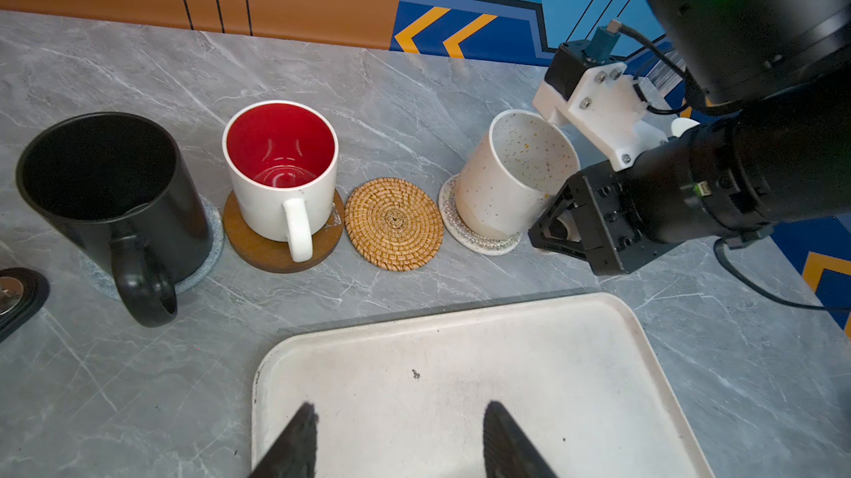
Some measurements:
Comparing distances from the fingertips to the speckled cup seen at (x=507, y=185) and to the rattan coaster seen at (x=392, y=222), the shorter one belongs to the speckled cup.
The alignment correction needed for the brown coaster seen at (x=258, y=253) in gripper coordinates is 12.4 cm to the left and 5.8 cm down.
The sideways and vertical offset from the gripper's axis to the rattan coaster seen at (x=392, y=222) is 0.6 cm to the left and 5.9 cm down.
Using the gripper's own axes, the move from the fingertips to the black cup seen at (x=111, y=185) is 21.8 cm to the left, 0.5 cm up and 18.2 cm forward.
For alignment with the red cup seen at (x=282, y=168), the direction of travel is left.
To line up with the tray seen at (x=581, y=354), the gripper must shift right.
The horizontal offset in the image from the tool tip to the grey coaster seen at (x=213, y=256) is 16.1 cm to the left.
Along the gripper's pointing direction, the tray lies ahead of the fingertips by 18.2 cm.
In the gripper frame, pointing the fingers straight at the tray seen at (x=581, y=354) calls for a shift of 18.3 cm to the right and 16.3 cm down.
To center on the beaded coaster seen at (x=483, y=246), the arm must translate right.
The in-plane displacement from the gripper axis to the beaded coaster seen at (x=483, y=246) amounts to 9.2 cm to the right and 8.5 cm down.
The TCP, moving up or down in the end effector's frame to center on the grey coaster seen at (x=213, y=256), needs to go 5.8 cm down.
